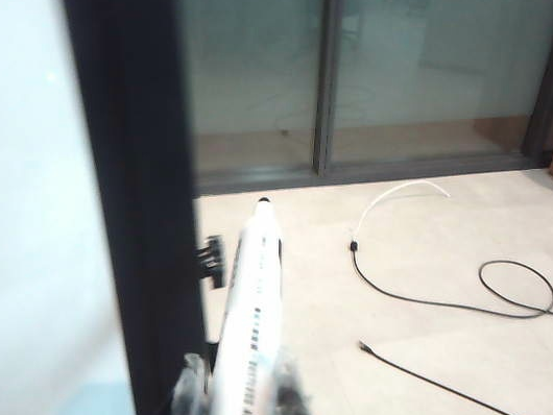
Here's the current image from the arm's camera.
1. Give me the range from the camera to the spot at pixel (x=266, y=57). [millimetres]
Its depth is about 1779 mm.
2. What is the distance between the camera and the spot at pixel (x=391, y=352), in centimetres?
Roughly 131.5 cm.
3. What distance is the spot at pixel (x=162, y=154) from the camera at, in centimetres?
Around 16.0 cm.
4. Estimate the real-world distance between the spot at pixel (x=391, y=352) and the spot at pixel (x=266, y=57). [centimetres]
Estimated: 112.7 cm.
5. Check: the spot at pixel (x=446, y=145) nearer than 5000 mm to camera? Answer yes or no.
yes
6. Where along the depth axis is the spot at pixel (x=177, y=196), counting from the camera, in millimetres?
Estimated at 170 mm.
